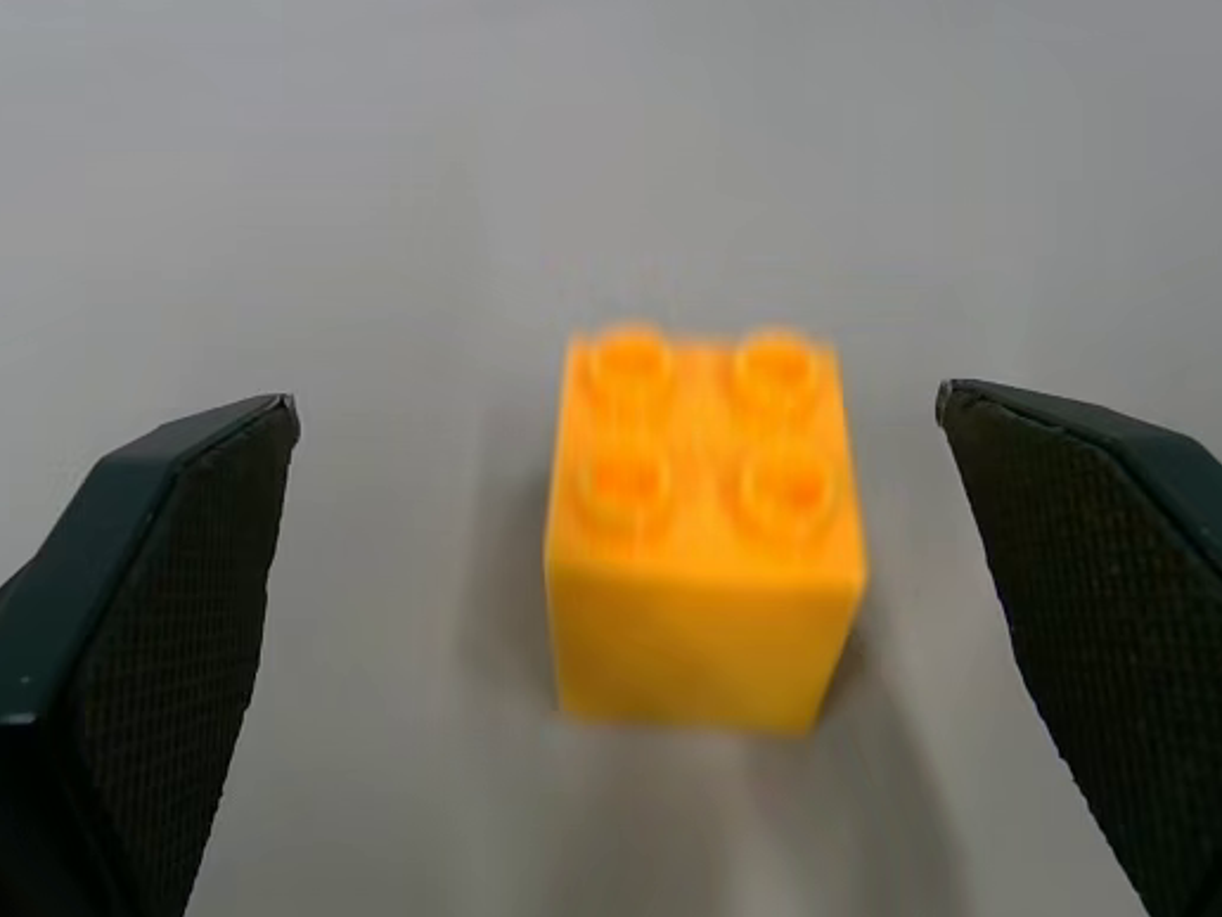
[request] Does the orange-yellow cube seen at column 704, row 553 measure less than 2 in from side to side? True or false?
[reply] True
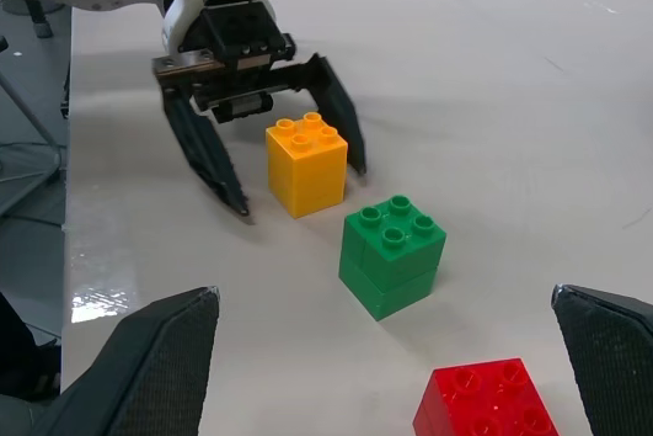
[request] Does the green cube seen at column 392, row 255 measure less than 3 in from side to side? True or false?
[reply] True
